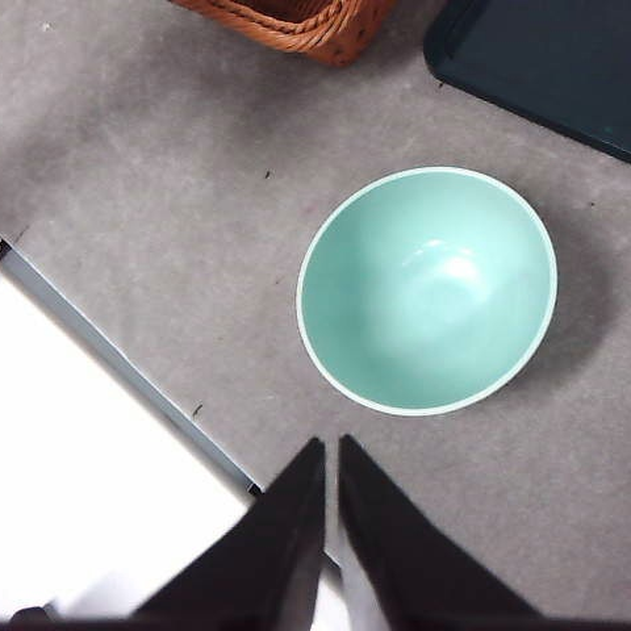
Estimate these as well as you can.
### How wide is the teal bowl, for grasping purposes?
Roughly 11.3 cm.

